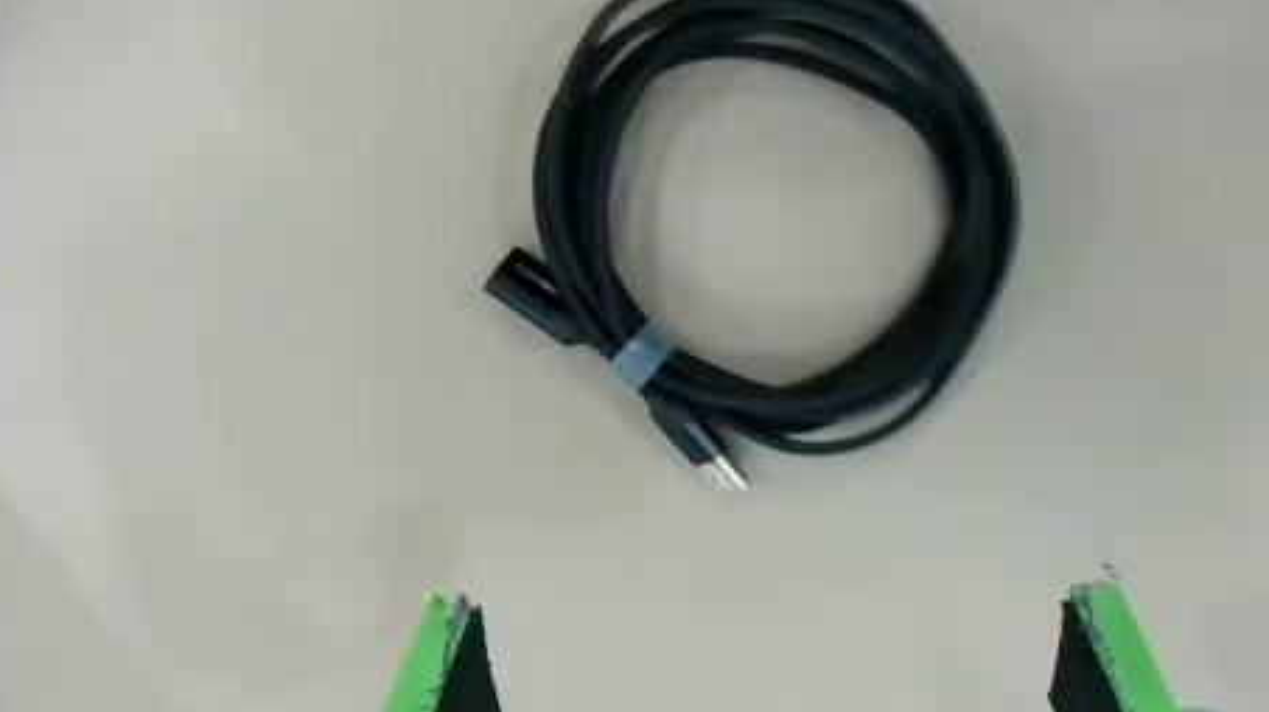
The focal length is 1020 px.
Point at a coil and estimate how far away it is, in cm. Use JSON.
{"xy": [774, 208], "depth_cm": 29.4}
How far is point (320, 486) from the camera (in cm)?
30.3
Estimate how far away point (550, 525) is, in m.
0.307
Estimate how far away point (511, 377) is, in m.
0.299
